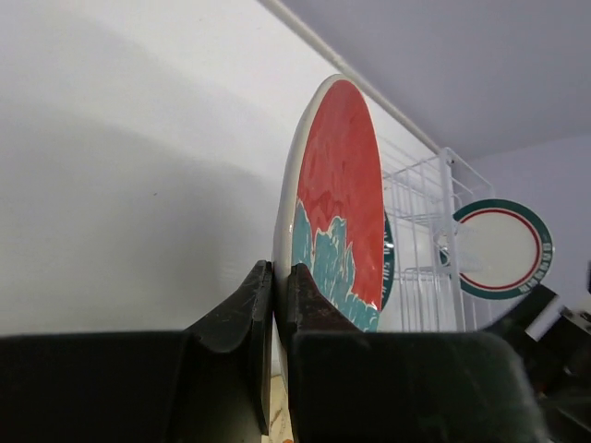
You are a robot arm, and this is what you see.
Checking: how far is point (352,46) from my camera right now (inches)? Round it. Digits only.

22

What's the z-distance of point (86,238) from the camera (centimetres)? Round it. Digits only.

25

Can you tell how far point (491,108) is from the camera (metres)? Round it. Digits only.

0.73

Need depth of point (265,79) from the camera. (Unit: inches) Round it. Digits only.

16

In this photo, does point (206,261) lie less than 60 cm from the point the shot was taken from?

yes

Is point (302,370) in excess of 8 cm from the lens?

no

